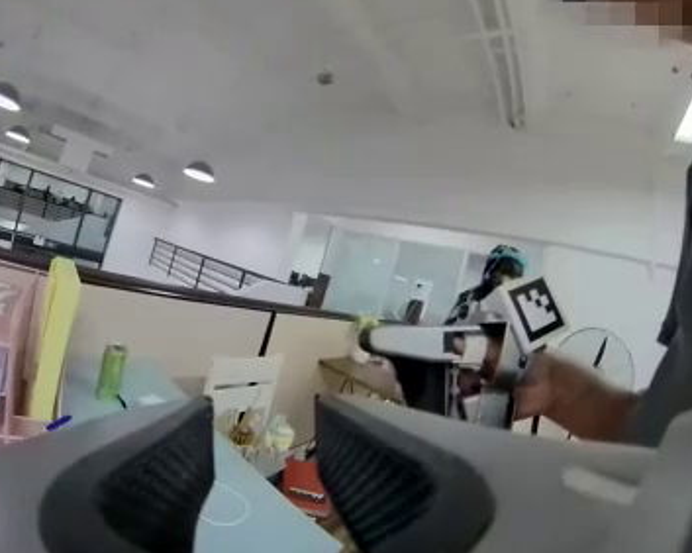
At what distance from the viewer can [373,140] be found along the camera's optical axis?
13.141 feet

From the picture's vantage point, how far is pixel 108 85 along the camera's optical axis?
125.00 inches

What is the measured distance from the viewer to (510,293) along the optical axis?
277 millimetres

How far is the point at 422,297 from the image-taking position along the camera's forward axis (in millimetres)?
3568

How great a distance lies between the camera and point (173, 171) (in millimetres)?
5658

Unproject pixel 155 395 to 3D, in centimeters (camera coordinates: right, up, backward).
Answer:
(-50.9, -34.9, -68.1)

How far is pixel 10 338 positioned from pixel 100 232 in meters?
6.969

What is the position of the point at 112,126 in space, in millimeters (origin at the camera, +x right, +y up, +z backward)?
(-4553, 3063, -4231)

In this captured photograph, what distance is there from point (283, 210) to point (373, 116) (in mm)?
2173

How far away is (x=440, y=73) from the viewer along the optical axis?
2911 millimetres

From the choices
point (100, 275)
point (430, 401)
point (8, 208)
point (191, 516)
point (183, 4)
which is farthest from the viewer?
point (8, 208)

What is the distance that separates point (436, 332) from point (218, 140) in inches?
234.19

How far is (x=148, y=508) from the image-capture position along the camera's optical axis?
0.062 m

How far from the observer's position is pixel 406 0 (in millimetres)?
2027

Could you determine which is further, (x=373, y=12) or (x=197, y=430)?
(x=373, y=12)

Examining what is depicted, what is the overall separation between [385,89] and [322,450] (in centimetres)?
398.2

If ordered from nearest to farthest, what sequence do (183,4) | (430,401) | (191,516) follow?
(191,516)
(430,401)
(183,4)

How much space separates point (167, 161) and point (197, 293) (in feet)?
20.774

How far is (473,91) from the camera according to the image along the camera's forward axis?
10.113 feet

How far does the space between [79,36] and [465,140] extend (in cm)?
523.3

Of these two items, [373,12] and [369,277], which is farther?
[369,277]

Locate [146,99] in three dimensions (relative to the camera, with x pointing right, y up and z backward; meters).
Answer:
(-3.225, 3.039, -3.658)
